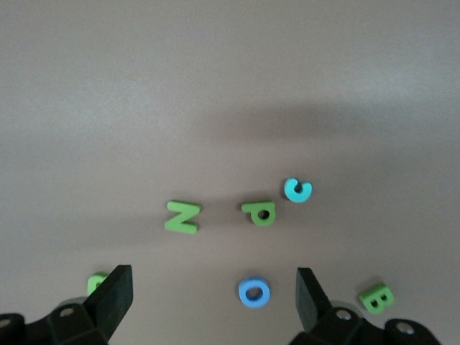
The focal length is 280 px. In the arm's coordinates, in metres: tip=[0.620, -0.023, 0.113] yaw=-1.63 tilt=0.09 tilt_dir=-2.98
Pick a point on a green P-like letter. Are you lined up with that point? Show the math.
Green P-like letter: at (262, 211)
Where the gripper would land: (219, 216)
Gap right in the picture ≈ 0.044 m
Gap up in the picture ≈ 0.005 m
Picture right, in the arm's axes = (cos(yaw), sin(yaw)) = (cos(-1.63), sin(-1.63)) = (-0.059, -0.998)
Picture up, in the arm's axes = (-sin(yaw), cos(yaw)) = (0.998, -0.059)
Move = gap right × picture right + gap up × picture up = 0.044 × (-0.059, -0.998) + 0.005 × (0.998, -0.059) = (0.002, -0.044) m
Goal = tip + move = (0.620, -0.023) + (0.002, -0.044) = (0.622, -0.067) m
Length of the move = √(0.002² + (-0.044)²) = 0.044 m
Lined up (within 0.02 m)? 0.044 ≥ 0.02, so no
